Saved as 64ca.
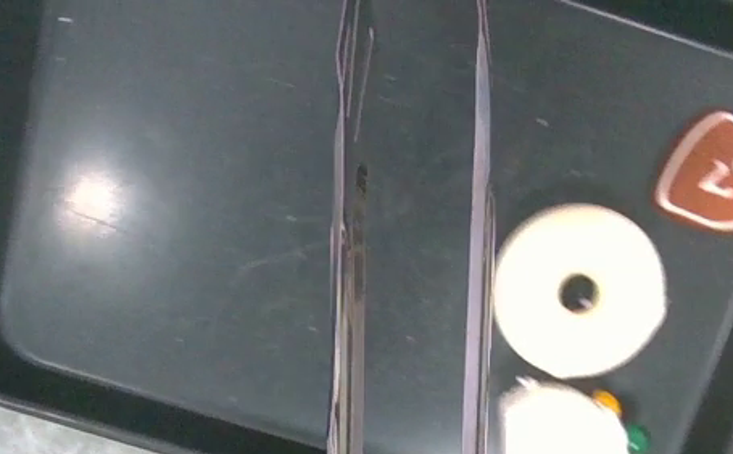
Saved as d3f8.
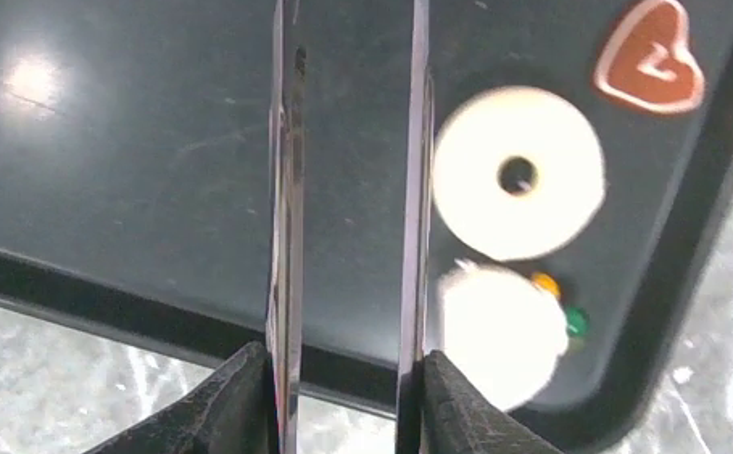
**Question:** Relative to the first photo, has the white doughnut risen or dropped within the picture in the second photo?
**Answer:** Risen

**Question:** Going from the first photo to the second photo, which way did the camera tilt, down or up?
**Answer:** Down

